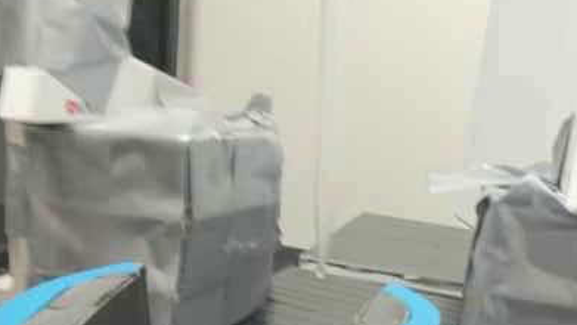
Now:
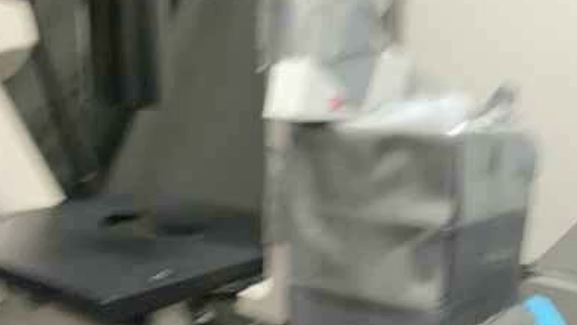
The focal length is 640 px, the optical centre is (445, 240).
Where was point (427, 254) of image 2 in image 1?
[163, 245]
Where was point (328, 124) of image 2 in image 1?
[66, 126]
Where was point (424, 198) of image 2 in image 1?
[160, 195]
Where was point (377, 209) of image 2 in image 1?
[116, 204]
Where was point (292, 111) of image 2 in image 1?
[26, 113]
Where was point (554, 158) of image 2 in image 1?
[348, 155]
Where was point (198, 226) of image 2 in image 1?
out of view
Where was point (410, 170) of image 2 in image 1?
[146, 170]
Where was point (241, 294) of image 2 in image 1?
out of view
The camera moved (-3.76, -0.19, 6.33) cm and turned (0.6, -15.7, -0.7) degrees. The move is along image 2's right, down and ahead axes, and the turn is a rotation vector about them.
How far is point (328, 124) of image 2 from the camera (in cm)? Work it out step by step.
Match in image 1: (66, 126)
Lens distortion: too large to triangulate
Depth: about 28.0 cm
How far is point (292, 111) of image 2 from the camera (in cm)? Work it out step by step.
Match in image 1: (26, 113)
Lens distortion: too large to triangulate
Depth: about 26.7 cm
